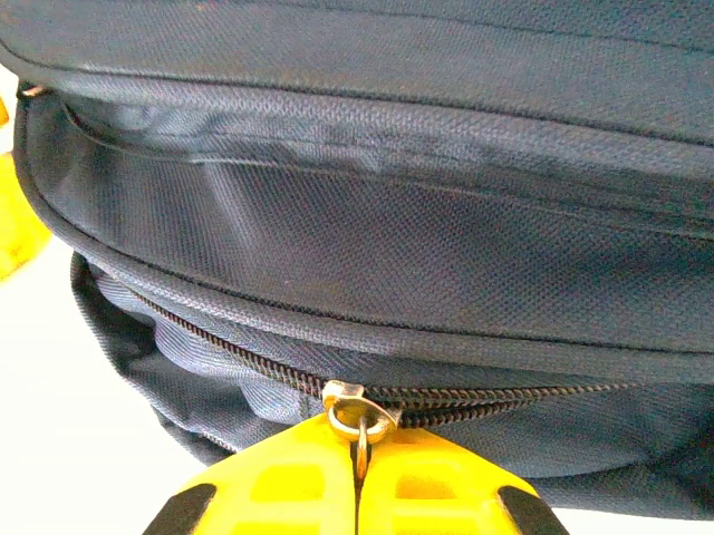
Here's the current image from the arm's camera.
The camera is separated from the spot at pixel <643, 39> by 6.5 centimeters.
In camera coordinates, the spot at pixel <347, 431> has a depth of 7.6 centimeters.
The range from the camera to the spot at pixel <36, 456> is 27.3 centimeters.
